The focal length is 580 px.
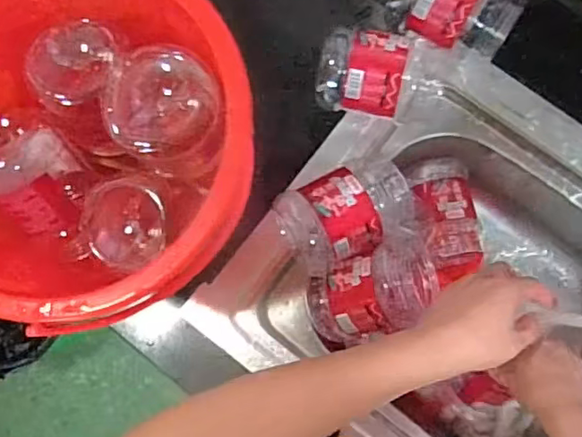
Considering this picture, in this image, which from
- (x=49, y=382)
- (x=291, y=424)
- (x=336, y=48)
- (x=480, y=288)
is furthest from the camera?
(x=49, y=382)

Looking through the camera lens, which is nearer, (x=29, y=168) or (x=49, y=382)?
(x=29, y=168)

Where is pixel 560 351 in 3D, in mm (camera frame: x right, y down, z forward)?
(257, 127, 557)

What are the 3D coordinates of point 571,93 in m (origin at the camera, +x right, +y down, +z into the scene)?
(0.332, -0.148, 0.690)

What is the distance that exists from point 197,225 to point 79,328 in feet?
0.404

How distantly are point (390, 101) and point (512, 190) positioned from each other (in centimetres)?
30.1

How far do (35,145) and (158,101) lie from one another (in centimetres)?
12.2

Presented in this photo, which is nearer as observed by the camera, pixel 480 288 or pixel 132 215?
pixel 480 288

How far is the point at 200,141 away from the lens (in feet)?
1.607

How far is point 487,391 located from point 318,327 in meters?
0.215

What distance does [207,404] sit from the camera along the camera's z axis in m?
0.382

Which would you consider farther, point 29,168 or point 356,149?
point 356,149

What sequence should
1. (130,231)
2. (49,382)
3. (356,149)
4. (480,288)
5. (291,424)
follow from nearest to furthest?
(291,424), (480,288), (130,231), (356,149), (49,382)

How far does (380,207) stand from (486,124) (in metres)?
0.187

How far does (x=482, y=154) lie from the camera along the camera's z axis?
2.683 ft

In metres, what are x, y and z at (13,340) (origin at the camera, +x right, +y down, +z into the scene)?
(-0.553, 0.244, 1.165)

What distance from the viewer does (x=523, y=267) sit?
78.6cm

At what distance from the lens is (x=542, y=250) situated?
793 millimetres

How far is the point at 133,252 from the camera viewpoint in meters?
0.504

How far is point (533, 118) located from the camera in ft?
2.154

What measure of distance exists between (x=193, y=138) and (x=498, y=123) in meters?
0.369

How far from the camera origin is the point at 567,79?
0.685 m

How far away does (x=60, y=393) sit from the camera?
139.9 centimetres
